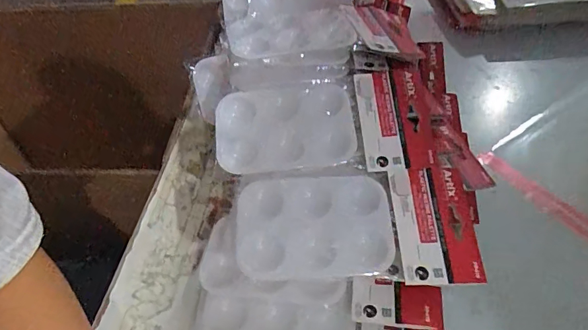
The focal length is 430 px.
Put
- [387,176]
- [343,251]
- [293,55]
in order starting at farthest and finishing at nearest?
1. [293,55]
2. [387,176]
3. [343,251]

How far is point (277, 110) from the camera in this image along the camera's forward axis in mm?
394

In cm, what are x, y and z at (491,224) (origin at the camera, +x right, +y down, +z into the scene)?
(19.6, 5.9, 42.2)

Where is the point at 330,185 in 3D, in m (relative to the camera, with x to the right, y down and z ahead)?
(0.031, 0.017, 0.360)

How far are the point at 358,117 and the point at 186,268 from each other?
0.717 ft

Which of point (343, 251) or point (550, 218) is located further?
point (550, 218)

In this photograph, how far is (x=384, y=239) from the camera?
1.115 feet

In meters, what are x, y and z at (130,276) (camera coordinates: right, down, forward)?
(-0.157, 0.108, 0.409)

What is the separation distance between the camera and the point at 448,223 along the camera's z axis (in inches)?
13.74

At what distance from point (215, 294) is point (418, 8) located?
0.613 meters

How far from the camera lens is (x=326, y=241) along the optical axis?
1.108 feet

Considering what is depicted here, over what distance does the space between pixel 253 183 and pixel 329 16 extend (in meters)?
0.217

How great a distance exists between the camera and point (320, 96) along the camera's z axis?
0.398 metres

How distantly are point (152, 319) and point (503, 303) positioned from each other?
309 millimetres

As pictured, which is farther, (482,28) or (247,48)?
(482,28)

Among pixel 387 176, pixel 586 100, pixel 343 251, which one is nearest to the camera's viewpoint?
pixel 343 251

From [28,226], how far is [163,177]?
0.177 meters

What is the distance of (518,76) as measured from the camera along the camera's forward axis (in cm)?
62.1

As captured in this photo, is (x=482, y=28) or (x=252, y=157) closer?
(x=252, y=157)

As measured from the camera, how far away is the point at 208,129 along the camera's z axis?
538 mm

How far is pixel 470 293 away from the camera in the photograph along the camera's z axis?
0.377m

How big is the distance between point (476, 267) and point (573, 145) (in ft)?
1.489

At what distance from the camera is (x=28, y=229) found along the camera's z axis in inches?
12.92
